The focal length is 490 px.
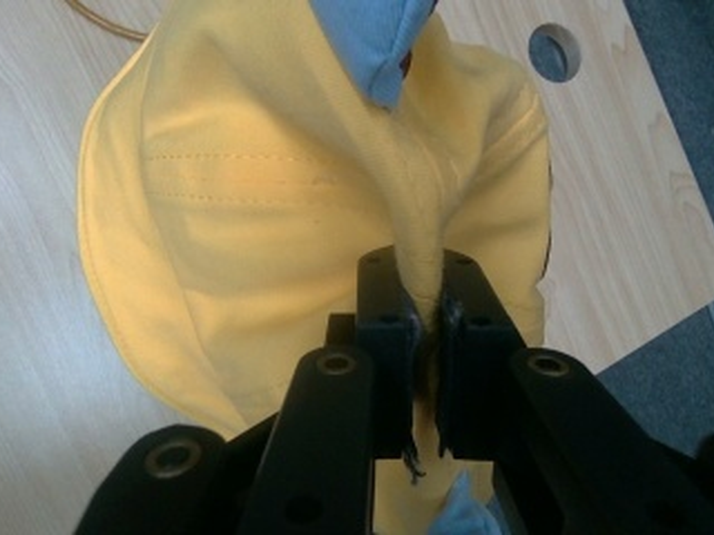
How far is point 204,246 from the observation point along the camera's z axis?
0.473 ft

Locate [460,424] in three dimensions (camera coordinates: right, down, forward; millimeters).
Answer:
(18, 27, 82)

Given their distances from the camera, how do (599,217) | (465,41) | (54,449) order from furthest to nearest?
1. (599,217)
2. (465,41)
3. (54,449)

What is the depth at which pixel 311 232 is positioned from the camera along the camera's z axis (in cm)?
13.2

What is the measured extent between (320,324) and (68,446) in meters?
0.251

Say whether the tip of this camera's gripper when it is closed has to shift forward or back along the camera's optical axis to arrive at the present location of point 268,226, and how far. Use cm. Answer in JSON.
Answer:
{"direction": "forward", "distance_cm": 2.2}

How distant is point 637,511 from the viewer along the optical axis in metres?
0.047

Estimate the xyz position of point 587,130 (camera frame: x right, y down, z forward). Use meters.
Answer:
(0.192, -0.114, 0.398)

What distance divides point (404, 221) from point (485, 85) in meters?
0.053

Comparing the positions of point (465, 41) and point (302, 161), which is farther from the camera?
point (465, 41)

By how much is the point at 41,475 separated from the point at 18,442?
0.080ft

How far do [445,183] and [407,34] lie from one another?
28mm

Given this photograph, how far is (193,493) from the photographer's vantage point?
0.053m

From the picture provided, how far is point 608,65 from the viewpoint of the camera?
1.331ft

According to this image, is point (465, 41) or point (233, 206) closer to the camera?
point (233, 206)

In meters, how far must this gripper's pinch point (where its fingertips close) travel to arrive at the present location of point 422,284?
0.020

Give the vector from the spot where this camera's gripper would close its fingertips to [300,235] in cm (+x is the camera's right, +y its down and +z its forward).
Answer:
(-2.6, -1.5, 2.1)

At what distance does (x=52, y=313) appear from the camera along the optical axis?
0.983ft

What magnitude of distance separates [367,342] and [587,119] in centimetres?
39.6

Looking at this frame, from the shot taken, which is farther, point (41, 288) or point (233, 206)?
point (41, 288)

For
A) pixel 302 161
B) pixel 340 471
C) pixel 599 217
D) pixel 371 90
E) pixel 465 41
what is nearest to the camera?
pixel 340 471

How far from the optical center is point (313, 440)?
2.27 inches

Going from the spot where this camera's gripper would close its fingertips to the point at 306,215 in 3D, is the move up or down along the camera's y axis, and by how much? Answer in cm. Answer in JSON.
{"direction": "up", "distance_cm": 2.0}

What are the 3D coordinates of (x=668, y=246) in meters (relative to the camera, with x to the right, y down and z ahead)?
(0.269, -0.018, 0.412)

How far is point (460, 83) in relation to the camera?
115 millimetres

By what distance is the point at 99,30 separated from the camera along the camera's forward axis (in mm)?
312
